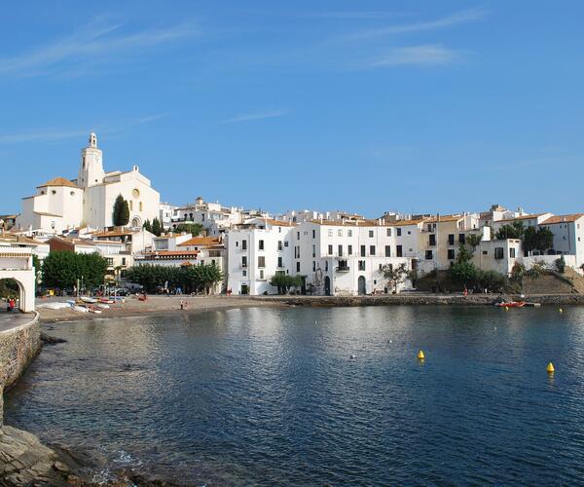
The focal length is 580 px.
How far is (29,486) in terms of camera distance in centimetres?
1551

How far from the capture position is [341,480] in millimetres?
16422

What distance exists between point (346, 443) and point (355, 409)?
13.2 ft

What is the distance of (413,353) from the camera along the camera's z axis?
120 feet

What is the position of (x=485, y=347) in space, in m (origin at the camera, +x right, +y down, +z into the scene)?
(12.97, 6.96, 38.69)

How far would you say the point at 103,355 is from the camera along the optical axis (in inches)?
1411

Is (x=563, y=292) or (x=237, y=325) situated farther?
(x=563, y=292)

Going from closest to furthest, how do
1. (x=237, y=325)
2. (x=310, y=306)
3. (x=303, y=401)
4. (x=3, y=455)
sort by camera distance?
(x=3, y=455) → (x=303, y=401) → (x=237, y=325) → (x=310, y=306)

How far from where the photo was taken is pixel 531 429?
20.7 metres

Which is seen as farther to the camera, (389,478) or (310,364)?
(310,364)

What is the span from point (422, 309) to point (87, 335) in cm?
3968

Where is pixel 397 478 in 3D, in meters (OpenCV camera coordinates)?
(3.03, 6.74, 16.53)

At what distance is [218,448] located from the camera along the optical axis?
19.2 m

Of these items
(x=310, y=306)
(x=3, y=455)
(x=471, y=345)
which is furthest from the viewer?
(x=310, y=306)

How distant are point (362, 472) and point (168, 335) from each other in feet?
102

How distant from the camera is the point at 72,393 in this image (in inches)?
1022

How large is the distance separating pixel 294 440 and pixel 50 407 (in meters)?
10.6

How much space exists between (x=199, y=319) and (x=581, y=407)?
4105cm

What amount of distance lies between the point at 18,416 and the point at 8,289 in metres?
46.6

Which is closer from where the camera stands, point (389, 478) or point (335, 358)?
point (389, 478)

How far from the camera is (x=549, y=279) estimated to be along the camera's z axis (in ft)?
258

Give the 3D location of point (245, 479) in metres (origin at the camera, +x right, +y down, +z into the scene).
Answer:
(-1.32, 6.75, 16.48)

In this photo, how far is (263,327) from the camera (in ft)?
166
